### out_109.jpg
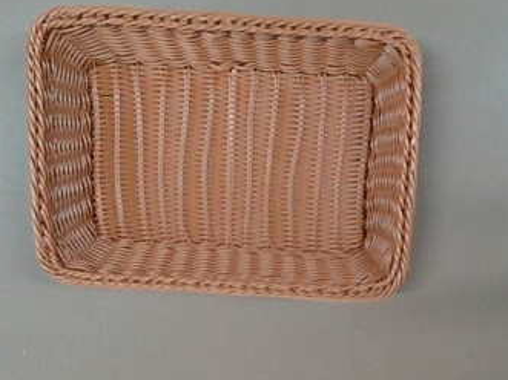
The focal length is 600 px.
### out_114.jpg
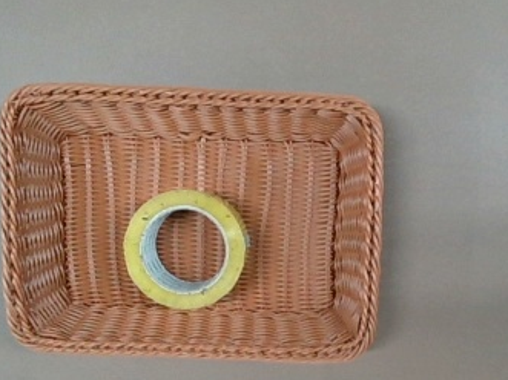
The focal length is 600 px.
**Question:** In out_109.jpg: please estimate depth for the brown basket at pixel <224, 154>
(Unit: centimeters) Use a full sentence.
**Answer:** From the lens, the brown basket at pixel <224, 154> is about 58.8 cm away.

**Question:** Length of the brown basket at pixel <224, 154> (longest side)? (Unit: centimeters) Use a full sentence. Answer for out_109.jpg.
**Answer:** The longest side of the brown basket at pixel <224, 154> is approximately 34.8 cm.

